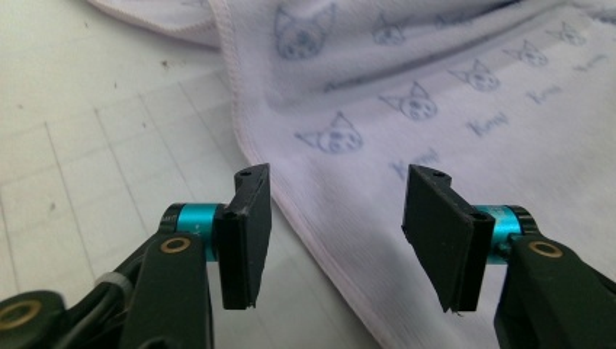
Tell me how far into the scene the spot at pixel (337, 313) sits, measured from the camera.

0.107 m

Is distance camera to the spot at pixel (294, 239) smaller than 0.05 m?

no

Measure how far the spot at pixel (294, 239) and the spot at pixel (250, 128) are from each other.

0.049 m

